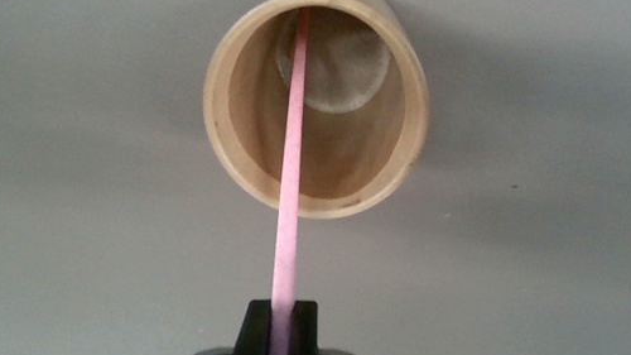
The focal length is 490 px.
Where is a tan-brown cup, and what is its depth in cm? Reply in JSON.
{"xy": [366, 114], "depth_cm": 27.3}
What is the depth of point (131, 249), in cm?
36.0
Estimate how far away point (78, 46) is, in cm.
30.2
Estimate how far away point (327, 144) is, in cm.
25.4
